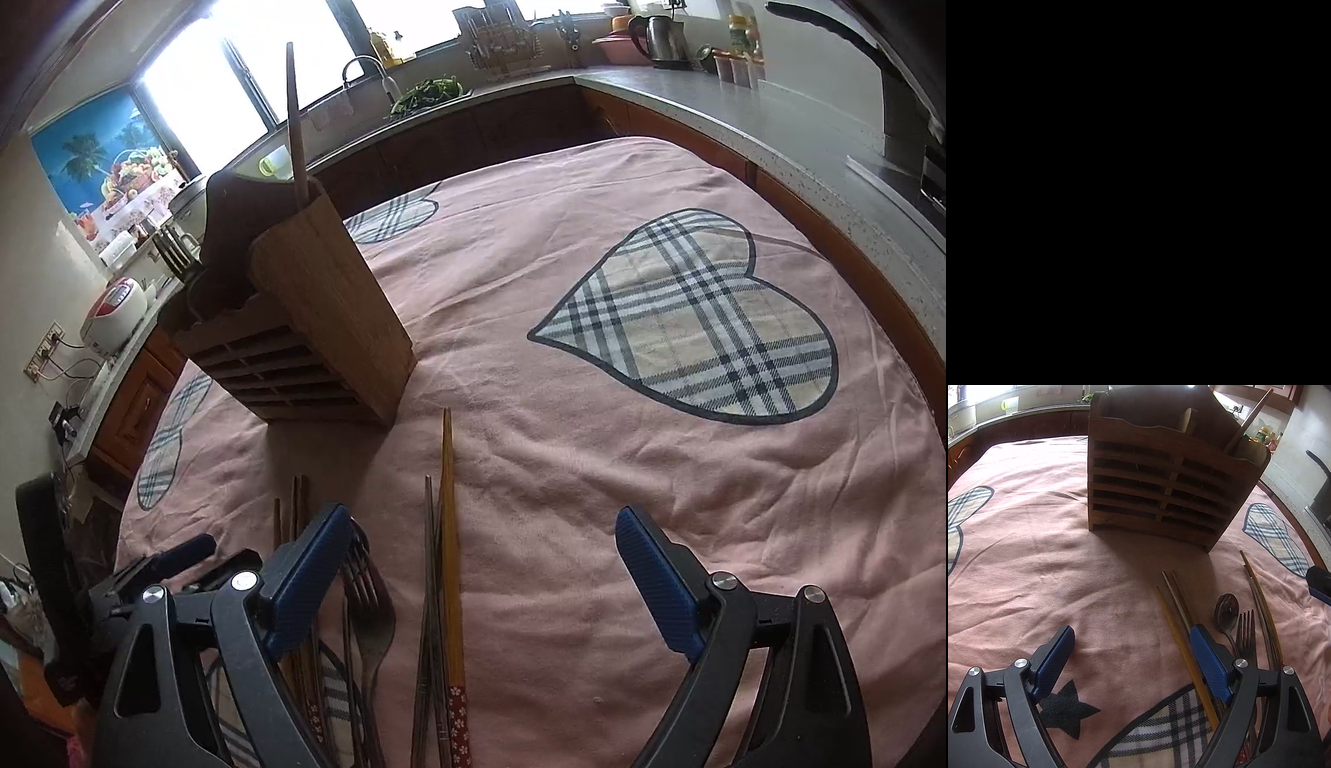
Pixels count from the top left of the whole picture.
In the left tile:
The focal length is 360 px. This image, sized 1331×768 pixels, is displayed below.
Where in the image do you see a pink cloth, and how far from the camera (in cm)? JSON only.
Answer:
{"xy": [591, 472], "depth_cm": 16.4}

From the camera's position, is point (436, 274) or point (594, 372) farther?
point (436, 274)

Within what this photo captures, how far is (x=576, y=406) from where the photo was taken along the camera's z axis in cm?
18.9

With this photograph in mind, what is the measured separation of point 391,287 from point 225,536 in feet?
0.861

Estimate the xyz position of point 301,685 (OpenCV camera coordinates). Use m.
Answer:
(-0.099, 0.156, 0.140)

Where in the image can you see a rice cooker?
(115, 308)

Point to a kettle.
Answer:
(662, 33)

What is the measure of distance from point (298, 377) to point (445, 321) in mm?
117

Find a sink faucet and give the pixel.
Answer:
(393, 90)

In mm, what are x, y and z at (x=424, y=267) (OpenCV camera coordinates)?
(-52, -131, 325)

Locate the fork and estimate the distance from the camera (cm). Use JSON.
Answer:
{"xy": [364, 590], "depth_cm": 16.2}

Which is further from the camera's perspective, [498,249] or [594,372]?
[498,249]

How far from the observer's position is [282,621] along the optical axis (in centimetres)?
6.2

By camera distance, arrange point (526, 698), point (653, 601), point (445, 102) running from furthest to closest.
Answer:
point (445, 102), point (526, 698), point (653, 601)

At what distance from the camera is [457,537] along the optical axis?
16.9 cm

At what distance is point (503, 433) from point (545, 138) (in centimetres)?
122.4

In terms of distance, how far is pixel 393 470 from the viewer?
205 mm

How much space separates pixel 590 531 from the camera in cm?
15.0

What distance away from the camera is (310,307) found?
16.1 cm

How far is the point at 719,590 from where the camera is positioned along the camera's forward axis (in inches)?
2.49

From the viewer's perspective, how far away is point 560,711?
106mm

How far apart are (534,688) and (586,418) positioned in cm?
13.2
